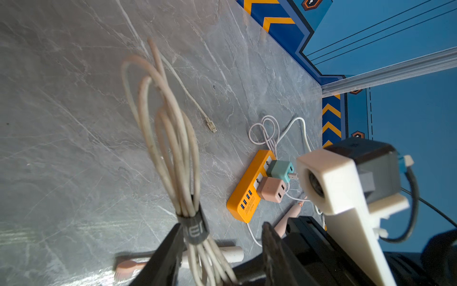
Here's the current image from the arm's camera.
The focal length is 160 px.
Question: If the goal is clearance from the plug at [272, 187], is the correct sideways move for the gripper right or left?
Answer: Left

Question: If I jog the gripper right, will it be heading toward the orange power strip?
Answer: Yes

